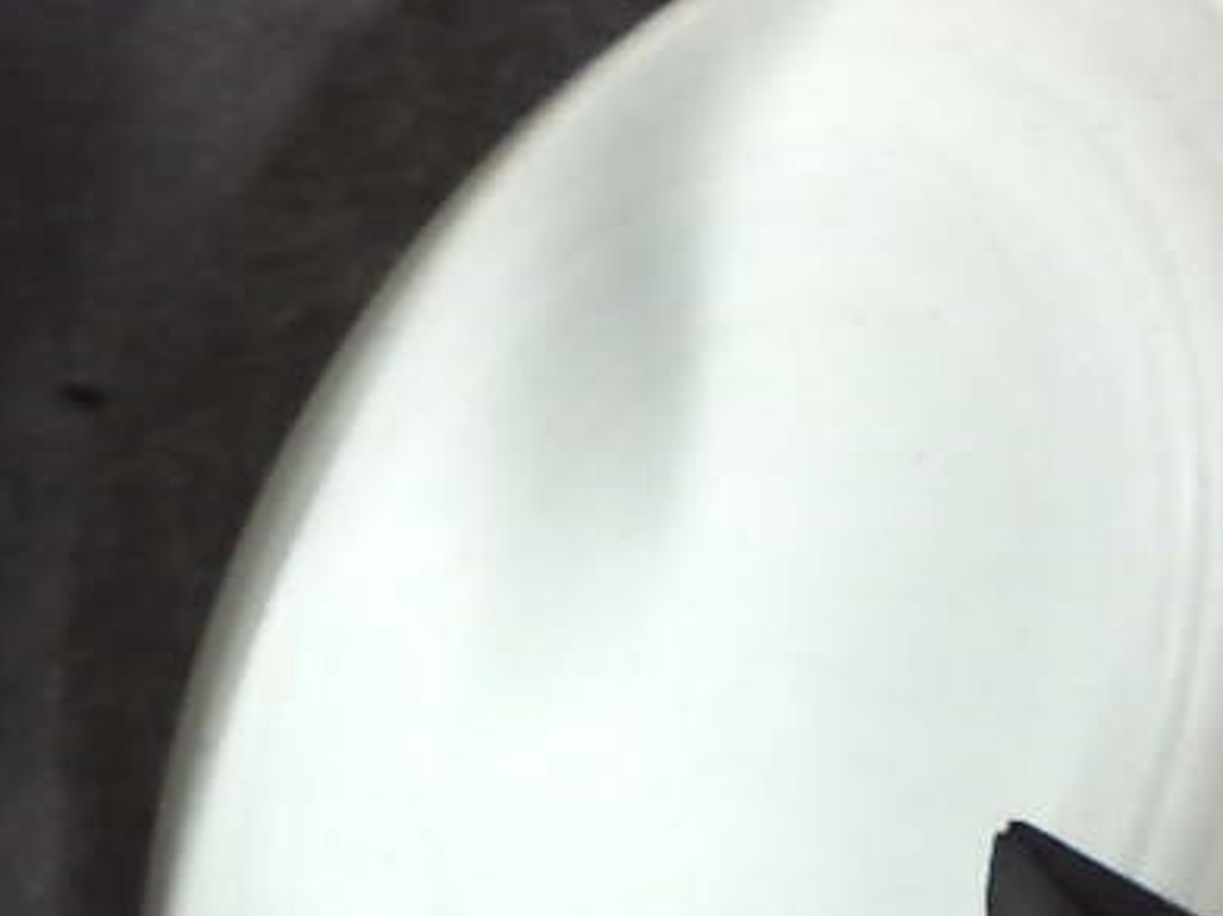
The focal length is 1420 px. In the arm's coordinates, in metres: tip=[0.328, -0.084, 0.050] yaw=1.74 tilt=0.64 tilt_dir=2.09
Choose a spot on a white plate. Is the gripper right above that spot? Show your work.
White plate: pixel (760, 685)
Going straight down, the gripper lands at: (315, 782)
Gap right in the image ~ 0.067 m
Gap up in the image ~ 0.000 m
Image right, in the arm's axes = (cos(yaw), sin(yaw)) = (cos(1.74), sin(1.74)) = (-0.168, 0.986)
Image up, in the arm's axes = (-sin(yaw), cos(yaw)) = (-0.986, -0.168)
Move = gap right * image right + gap up * image up = 0.067 * (-0.168, 0.986) + 0.000 * (-0.986, -0.168) = (-0.011, 0.066) m
New position = tip + move = (0.328, -0.084) + (-0.011, 0.066) = (0.317, -0.018) m
Distance to move = sqrt((-0.011)**2 + 0.066**2) = 0.067 m
Lined up (within 0.02 m)? 0.067 >= 0.02, so no
